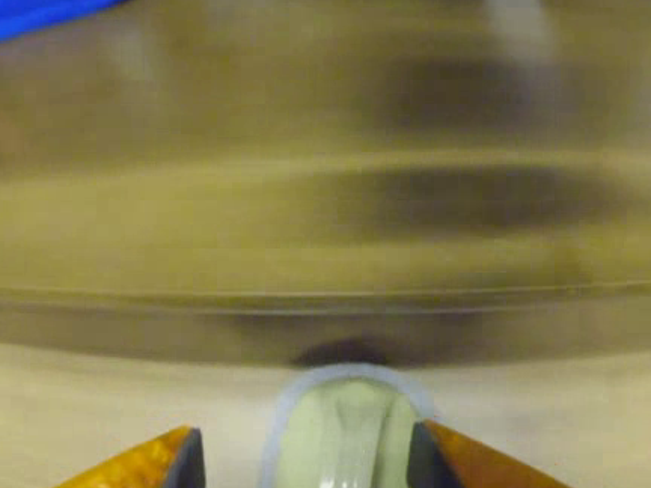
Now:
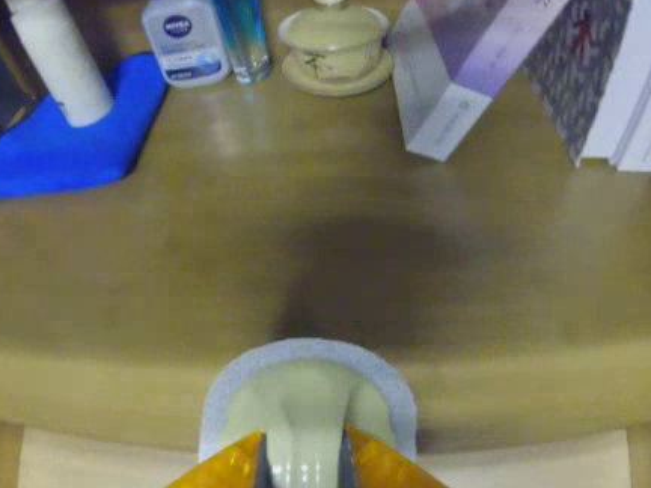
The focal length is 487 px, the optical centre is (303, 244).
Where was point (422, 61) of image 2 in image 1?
out of view
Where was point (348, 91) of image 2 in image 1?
out of view
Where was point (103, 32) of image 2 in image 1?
out of view
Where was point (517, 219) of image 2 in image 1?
[629, 32]
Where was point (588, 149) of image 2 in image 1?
out of view
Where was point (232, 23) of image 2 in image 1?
out of view
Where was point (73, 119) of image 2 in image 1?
out of view
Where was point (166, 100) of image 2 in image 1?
out of view
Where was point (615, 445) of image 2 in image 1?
out of view
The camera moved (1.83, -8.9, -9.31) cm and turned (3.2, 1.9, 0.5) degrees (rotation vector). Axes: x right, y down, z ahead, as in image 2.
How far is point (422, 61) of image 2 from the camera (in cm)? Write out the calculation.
In image 1: out of view, so can't triangulate
Depth ≈ 29.7 cm
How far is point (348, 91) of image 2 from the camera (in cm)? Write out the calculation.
In image 1: out of view, so can't triangulate
Depth ≈ 34.6 cm
